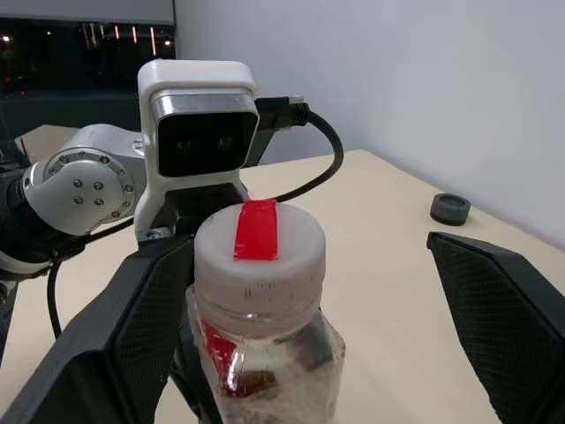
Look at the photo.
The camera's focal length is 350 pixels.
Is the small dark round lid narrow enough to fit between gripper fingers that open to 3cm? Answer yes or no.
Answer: no
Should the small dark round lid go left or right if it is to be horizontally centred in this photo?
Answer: left
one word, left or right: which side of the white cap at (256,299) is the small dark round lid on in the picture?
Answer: right
